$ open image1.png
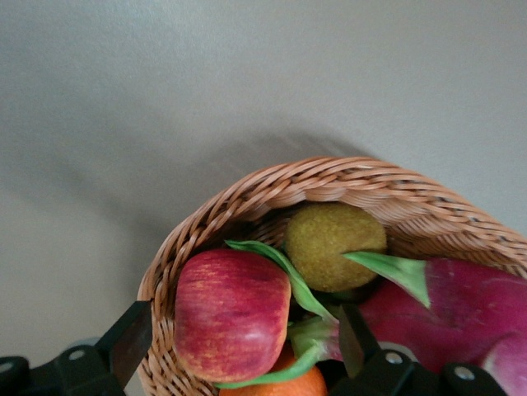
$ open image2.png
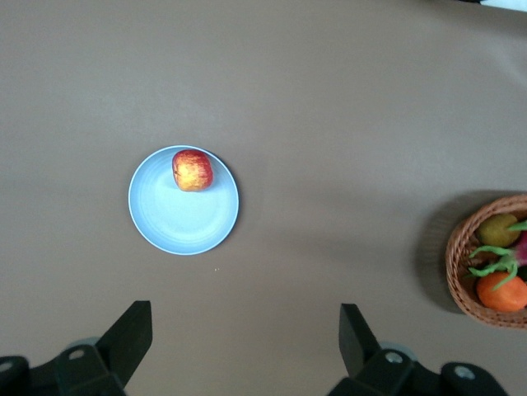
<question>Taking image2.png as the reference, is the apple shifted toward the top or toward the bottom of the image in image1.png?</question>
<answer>Toward the bottom</answer>
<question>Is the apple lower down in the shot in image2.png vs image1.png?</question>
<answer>No</answer>
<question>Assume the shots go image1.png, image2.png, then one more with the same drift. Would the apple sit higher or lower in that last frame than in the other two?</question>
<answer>Higher</answer>
